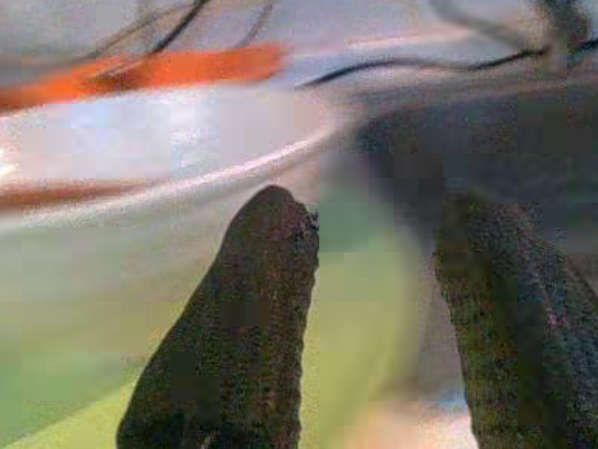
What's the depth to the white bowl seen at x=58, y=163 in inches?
9.8 inches.
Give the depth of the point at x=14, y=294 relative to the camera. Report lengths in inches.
6.1 inches.
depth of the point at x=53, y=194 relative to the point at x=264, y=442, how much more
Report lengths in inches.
5.6 inches.
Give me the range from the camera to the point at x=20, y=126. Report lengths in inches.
9.9 inches.
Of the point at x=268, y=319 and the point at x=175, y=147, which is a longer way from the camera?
The point at x=175, y=147.
